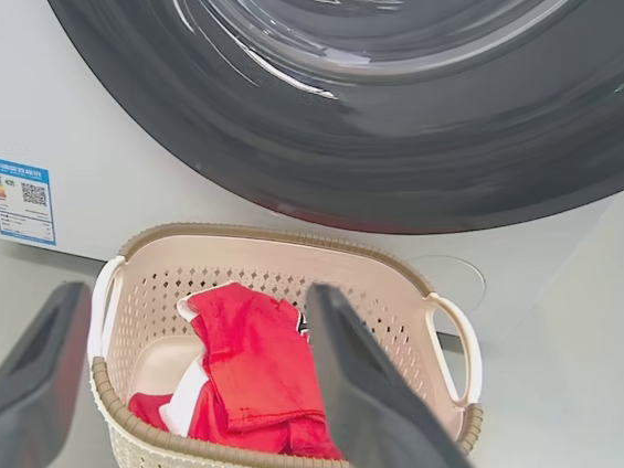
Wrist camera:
What's the depth of the black-rimmed washing machine door at [119, 44] in this frame?
=> 13.0 inches
From where the camera sits, does point [125, 425] lie nearer than point [232, 416]?
=> Yep
Calculate the distance from point [114, 11] to the black-rimmed washing machine door at [119, 44].
=> 0.8 inches
